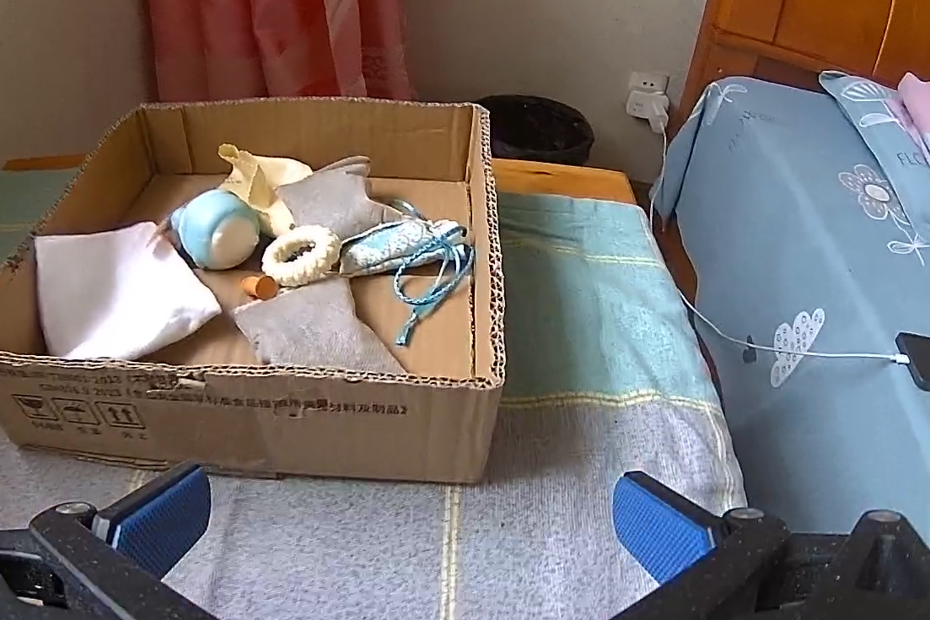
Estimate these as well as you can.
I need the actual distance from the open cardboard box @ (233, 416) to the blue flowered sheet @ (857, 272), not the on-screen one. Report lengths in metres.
0.716 metres.
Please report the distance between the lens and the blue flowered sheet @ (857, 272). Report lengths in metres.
0.619 metres.
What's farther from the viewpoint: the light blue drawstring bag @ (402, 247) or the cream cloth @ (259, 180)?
The cream cloth.
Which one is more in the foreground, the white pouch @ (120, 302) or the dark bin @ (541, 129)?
The white pouch.
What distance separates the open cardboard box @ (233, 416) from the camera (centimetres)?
25.5 centimetres.
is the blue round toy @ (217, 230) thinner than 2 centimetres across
No.
